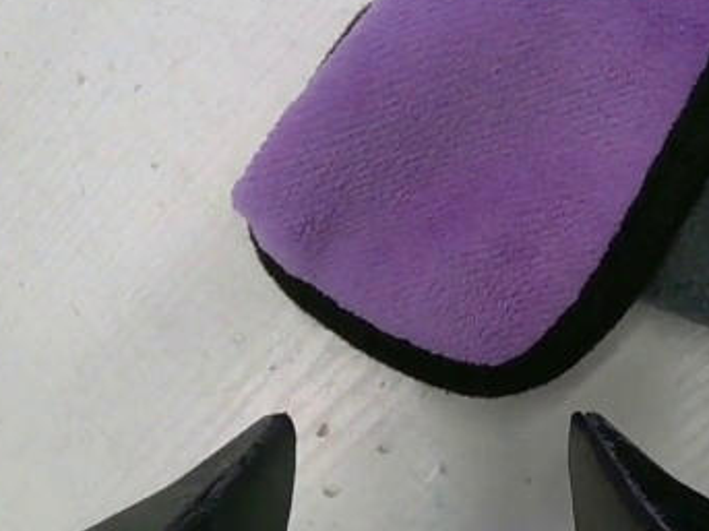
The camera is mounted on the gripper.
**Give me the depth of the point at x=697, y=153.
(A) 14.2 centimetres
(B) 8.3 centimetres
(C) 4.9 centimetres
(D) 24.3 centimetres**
A

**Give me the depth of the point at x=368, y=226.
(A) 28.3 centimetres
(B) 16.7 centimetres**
B

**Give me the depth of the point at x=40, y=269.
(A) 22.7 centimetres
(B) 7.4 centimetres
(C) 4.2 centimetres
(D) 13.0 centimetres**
A

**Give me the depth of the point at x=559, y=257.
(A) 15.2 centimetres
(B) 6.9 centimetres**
A

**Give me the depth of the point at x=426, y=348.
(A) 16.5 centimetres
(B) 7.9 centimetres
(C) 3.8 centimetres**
A

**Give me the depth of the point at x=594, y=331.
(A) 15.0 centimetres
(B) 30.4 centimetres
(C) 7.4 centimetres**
A

